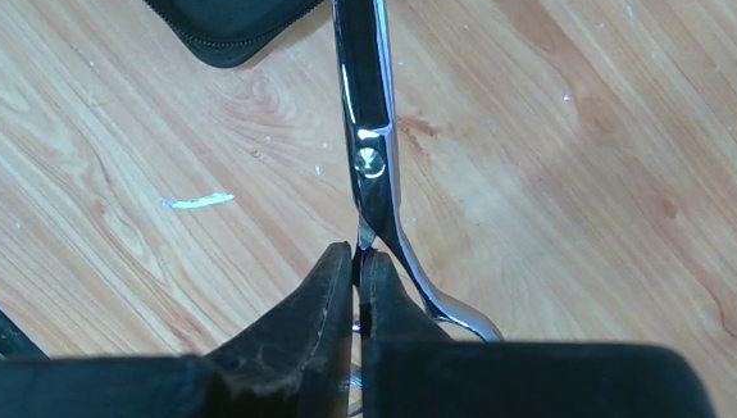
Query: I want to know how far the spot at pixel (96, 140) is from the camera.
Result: 0.242 metres.
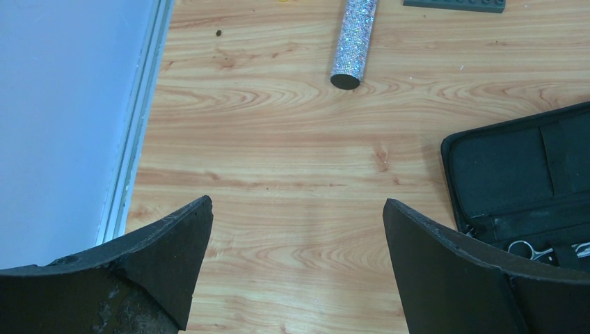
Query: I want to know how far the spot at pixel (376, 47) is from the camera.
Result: 0.405 metres.
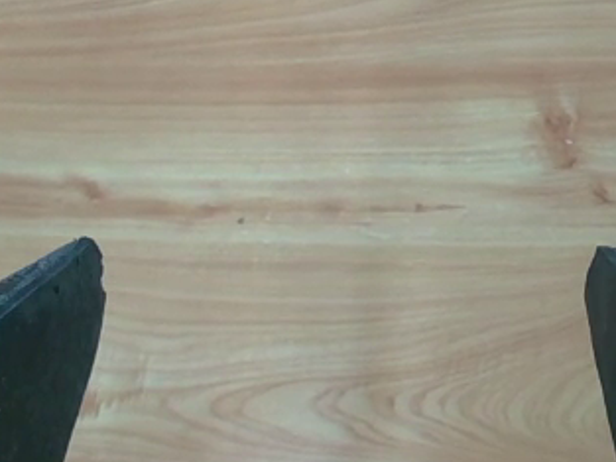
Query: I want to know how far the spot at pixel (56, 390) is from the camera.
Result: 0.129 metres.
